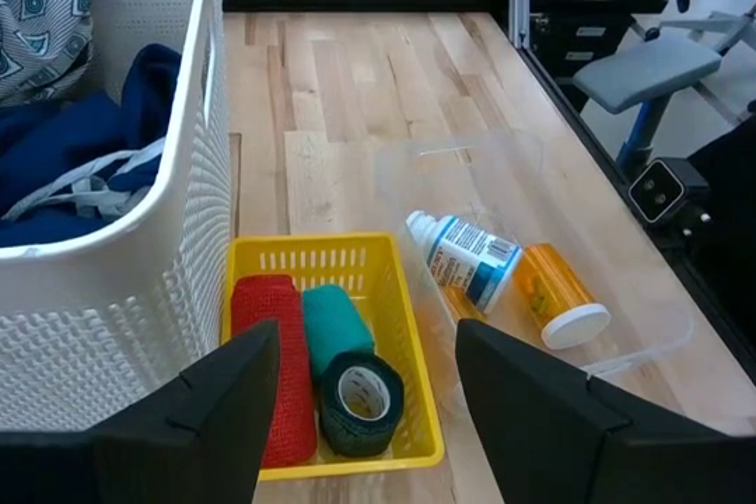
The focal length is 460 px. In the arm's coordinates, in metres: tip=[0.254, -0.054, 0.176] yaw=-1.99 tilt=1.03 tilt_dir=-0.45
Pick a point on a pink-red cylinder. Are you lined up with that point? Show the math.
Pink-red cylinder: at (291, 378)
Going straight down, the gripper lands at: (337, 483)
Gap right in the image ≈ -0.025 m
Gap up in the image ≈ 0.054 m
Image right, in the arm's axes = (cos(yaw), sin(yaw)) = (cos(-1.99), sin(-1.99)) = (-0.407, -0.913)
Image up, in the arm's axes = (-sin(yaw), cos(yaw)) = (0.913, -0.407)
Move = gap right × image right + gap up × image up = -0.025 × (-0.407, -0.913) + 0.054 × (0.913, -0.407) = (0.059, 0.001) m
Goal = tip + move = (0.254, -0.054) + (0.059, 0.001) = (0.313, -0.053) m
Length of the move = √(0.059² + 0.001²) = 0.059 m
Lined up (within 0.02 m)? 0.059 ≥ 0.02, so no
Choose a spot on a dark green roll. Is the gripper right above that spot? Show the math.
Dark green roll: at (353, 377)
Going straight down, the gripper lands at: (337, 483)
Gap right in the image ≈ 0.010 m
Gap up in the image ≈ 0.058 m
Image right, in the arm's axes = (cos(yaw), sin(yaw)) = (cos(-1.99), sin(-1.99)) = (-0.407, -0.913)
Image up, in the arm's axes = (-sin(yaw), cos(yaw)) = (0.913, -0.407)
Move = gap right × image right + gap up × image up = 0.010 × (-0.407, -0.913) + 0.058 × (0.913, -0.407) = (0.049, -0.033) m
Goal = tip + move = (0.254, -0.054) + (0.049, -0.033) = (0.303, -0.087) m
Length of the move = √(0.049² + (-0.033)²) = 0.059 m
Lined up (within 0.02 m)? 0.059 ≥ 0.02, so no
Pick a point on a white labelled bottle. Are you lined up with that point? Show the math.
White labelled bottle: at (466, 259)
Going straight down, the gripper lands at: (337, 483)
Gap right in the image ≈ 0.095 m
Gap up in the image ≈ 0.150 m
Image right, in the arm's axes = (cos(yaw), sin(yaw)) = (cos(-1.99), sin(-1.99)) = (-0.407, -0.913)
Image up, in the arm's axes = (-sin(yaw), cos(yaw)) = (0.913, -0.407)
Move = gap right × image right + gap up × image up = 0.095 × (-0.407, -0.913) + 0.150 × (0.913, -0.407) = (0.098, -0.148) m
Goal = tip + move = (0.254, -0.054) + (0.098, -0.148) = (0.352, -0.202) m
Length of the move = √(0.098² + (-0.148)²) = 0.178 m
Lined up (within 0.02 m)? 0.178 ≥ 0.02, so no
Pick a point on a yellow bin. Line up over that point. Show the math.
Yellow bin: at (375, 259)
Going straight down, the gripper lands at: (337, 483)
Gap right in the image ≈ 0.031 m
Gap up in the image ≈ 0.154 m
Image right, in the arm's axes = (cos(yaw), sin(yaw)) = (cos(-1.99), sin(-1.99)) = (-0.407, -0.913)
Image up, in the arm's axes = (-sin(yaw), cos(yaw)) = (0.913, -0.407)
Move = gap right × image right + gap up × image up = 0.031 × (-0.407, -0.913) + 0.154 × (0.913, -0.407) = (0.128, -0.091) m
Goal = tip + move = (0.254, -0.054) + (0.128, -0.091) = (0.382, -0.145) m
Length of the move = √(0.128² + (-0.091)²) = 0.157 m
Already lined up (within 0.02 m)? 0.157 ≥ 0.02, so no
